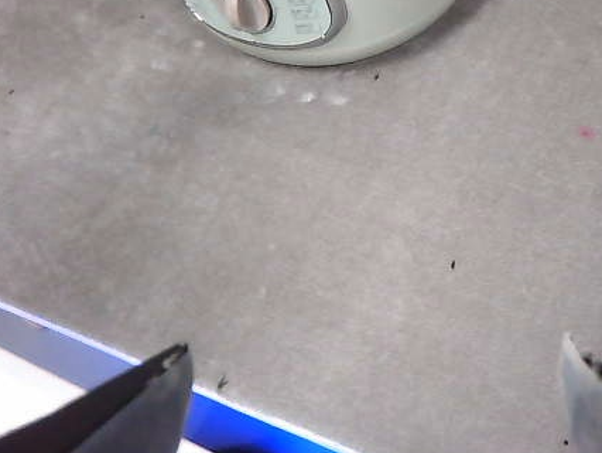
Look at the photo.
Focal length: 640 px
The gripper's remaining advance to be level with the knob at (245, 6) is 0.326 metres.
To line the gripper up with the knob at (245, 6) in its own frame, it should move 0.090 metres to the left and 0.062 metres up.
